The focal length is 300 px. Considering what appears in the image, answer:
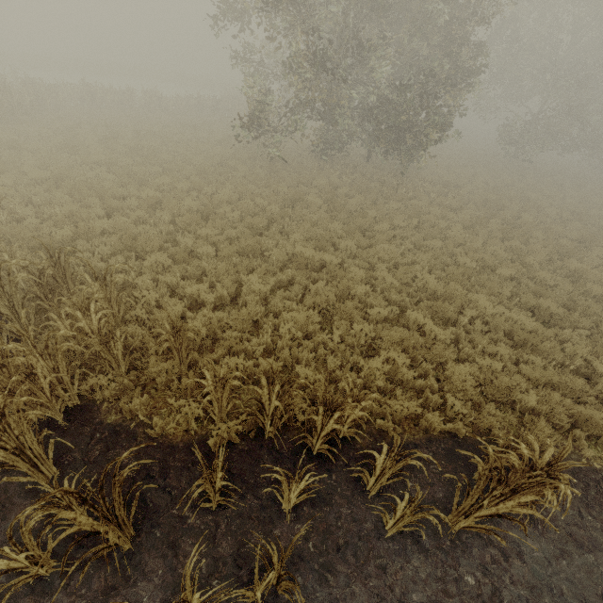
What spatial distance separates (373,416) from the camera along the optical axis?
18.4ft

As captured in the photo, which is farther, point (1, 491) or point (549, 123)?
point (549, 123)

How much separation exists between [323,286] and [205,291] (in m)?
3.13

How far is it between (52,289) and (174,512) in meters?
5.09

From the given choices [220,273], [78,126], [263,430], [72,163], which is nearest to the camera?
[263,430]

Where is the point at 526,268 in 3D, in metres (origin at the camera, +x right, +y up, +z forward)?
(8.45, 1.26, 11.34)

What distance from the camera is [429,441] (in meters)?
5.38

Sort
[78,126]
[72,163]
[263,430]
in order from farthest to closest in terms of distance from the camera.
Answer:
1. [78,126]
2. [72,163]
3. [263,430]

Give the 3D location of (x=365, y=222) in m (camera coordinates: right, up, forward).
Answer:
(2.47, 3.05, 11.70)

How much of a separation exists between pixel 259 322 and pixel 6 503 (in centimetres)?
476

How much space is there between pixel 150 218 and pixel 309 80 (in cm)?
886

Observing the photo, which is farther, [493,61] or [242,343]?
[493,61]

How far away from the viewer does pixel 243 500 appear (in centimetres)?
429

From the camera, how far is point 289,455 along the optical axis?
4.86 m

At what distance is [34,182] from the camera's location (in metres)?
11.2

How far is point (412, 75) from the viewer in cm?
1414

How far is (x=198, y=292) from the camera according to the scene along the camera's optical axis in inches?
287

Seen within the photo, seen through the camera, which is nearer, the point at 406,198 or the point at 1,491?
the point at 1,491

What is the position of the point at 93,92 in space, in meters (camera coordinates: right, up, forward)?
(-16.66, 16.73, 24.17)

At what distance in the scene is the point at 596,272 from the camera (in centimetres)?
1102

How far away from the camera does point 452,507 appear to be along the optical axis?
13.9ft

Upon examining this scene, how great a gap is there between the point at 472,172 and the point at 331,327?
23.5 meters

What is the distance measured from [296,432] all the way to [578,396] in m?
6.08
